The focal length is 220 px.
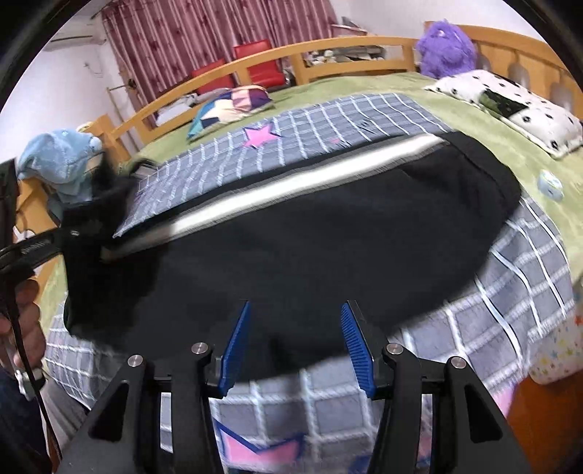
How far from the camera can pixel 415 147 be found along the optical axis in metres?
0.24

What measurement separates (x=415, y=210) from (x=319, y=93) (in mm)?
804

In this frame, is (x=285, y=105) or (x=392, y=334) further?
(x=285, y=105)

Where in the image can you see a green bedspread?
(492, 119)

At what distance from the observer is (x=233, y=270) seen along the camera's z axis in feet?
0.76

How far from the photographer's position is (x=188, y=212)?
0.32 meters

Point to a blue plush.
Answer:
(58, 160)

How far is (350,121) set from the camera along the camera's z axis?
0.44 metres

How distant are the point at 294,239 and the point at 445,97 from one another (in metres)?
0.84

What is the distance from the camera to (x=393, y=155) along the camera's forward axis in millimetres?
253

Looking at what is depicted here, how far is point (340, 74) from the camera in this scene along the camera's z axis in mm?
910

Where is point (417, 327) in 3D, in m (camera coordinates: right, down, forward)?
(0.096, 0.063, 0.152)

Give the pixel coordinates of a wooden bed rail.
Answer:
(346,51)

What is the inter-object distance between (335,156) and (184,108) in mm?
2021

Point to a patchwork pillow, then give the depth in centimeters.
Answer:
(229,109), 71.3 centimeters

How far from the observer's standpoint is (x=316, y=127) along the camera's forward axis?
0.47 m

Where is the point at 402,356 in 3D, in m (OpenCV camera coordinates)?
(0.039, 0.040, 0.069)

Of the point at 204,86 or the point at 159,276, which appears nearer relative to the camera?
the point at 159,276

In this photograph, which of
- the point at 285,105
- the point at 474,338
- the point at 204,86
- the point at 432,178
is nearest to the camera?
the point at 474,338

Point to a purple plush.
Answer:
(445,47)

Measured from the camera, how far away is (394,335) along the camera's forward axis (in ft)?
0.50

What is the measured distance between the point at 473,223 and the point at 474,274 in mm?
49

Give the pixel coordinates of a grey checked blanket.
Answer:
[520, 262]
